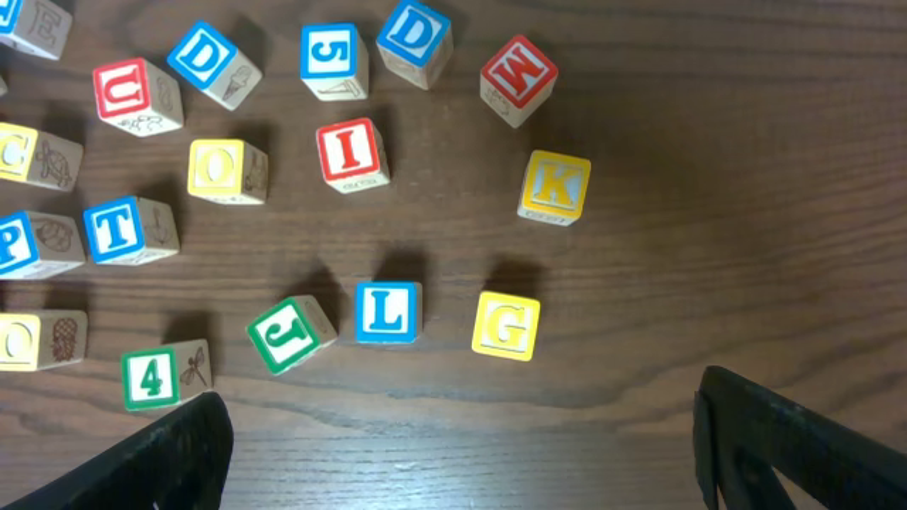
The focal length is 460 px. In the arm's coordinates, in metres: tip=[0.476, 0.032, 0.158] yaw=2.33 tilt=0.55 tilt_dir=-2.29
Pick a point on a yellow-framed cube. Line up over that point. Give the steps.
Yellow-framed cube: pixel (228, 165)
Spot straight below the gripper: (467, 350)
Gap right in the image ≈ -0.125 m
Gap up in the image ≈ 0.098 m
Image right, in the arm's axes = (cos(yaw), sin(yaw)) = (cos(2.33), sin(2.33)) = (-0.688, 0.725)
Image up, in the arm's axes = (-sin(yaw), cos(yaw)) = (-0.725, -0.688)
Move = gap right × image right + gap up × image up = -0.125 × (-0.688, 0.725) + 0.098 × (-0.725, -0.688) = (0.015, -0.158) m
New position = tip + move = (0.476, 0.032) + (0.015, -0.158) = (0.491, -0.126) m
Length of the move = √(0.015² + (-0.158)²) = 0.159 m
Lined up before the move (within 0.02 m)? 0.159 ≥ 0.02, so no
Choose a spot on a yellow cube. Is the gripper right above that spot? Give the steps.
Yellow cube: pixel (505, 330)
Spot straight below the gripper: (467, 350)
Gap right in the image ≈ 0.019 m
Gap up in the image ≈ 0.013 m
Image right, in the arm's axes = (cos(yaw), sin(yaw)) = (cos(2.33), sin(2.33)) = (-0.688, 0.725)
Image up, in the arm's axes = (-sin(yaw), cos(yaw)) = (-0.725, -0.688)
Move = gap right × image right + gap up × image up = 0.019 × (-0.688, 0.725) + 0.013 × (-0.725, -0.688) = (-0.022, 0.005) m
New position = tip + move = (0.476, 0.032) + (-0.022, 0.005) = (0.454, 0.037) m
Length of the move = √((-0.022)² + 0.005²) = 0.023 m
Lined up (within 0.02 m)? 0.023 ≥ 0.02, so no
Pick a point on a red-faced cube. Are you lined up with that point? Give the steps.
Red-faced cube: pixel (350, 146)
Spot straight below the gripper: (467, 350)
Gap right in the image ≈ -0.060 m
Gap up in the image ≈ 0.107 m
Image right, in the arm's axes = (cos(yaw), sin(yaw)) = (cos(2.33), sin(2.33)) = (-0.688, 0.725)
Image up, in the arm's axes = (-sin(yaw), cos(yaw)) = (-0.725, -0.688)
Move = gap right × image right + gap up × image up = -0.060 × (-0.688, 0.725) + 0.107 × (-0.725, -0.688) = (-0.036, -0.117) m
New position = tip + move = (0.476, 0.032) + (-0.036, -0.117) = (0.440, -0.085) m
Length of the move = √((-0.036)² + (-0.117)²) = 0.122 m
Lined up (within 0.02 m)? 0.122 ≥ 0.02, so no
